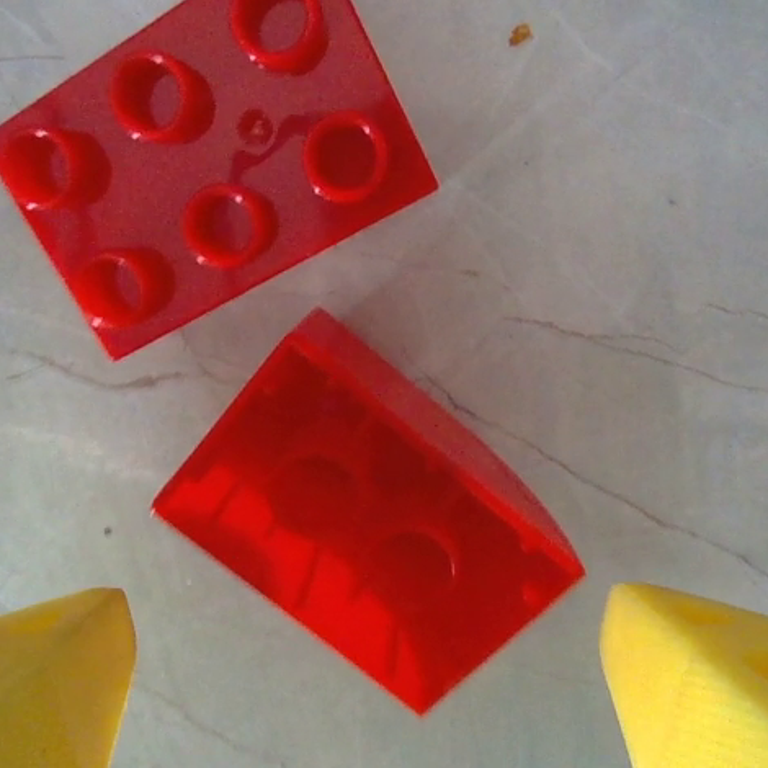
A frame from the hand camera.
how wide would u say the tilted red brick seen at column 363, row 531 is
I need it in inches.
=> 1.9 in
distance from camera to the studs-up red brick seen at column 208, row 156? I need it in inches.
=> 3.0 in
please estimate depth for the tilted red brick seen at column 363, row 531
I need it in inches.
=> 3.3 in
